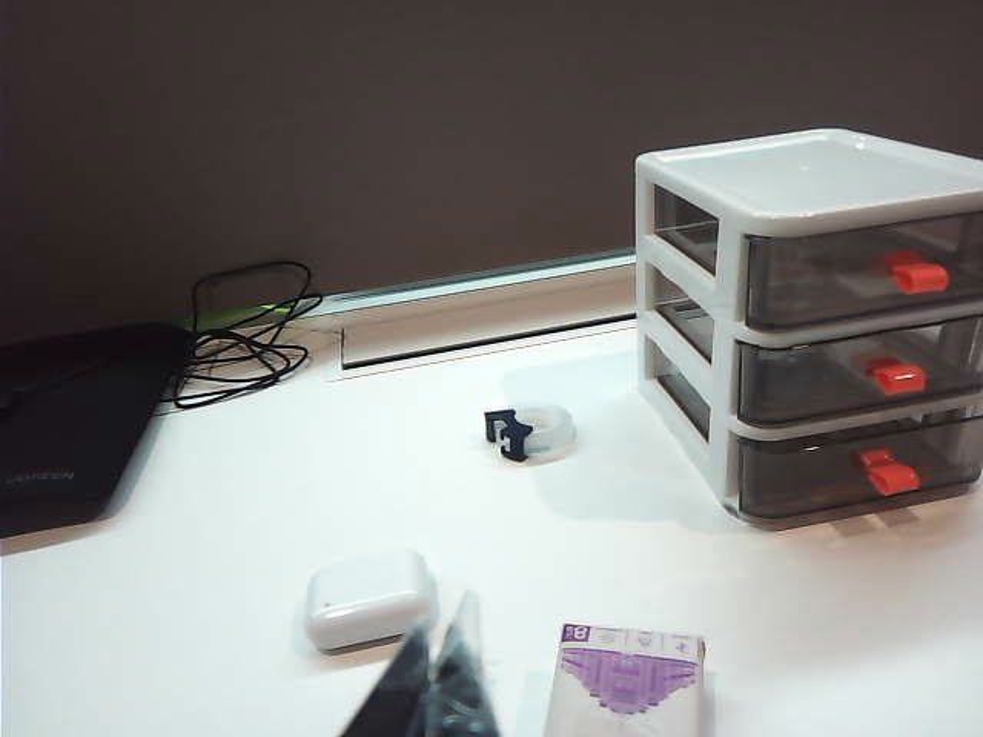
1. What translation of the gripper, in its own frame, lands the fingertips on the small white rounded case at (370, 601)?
Move the gripper 5.0 cm to the left, 15.5 cm down and 15.1 cm forward.
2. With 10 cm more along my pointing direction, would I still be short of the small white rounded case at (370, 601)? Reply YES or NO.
YES
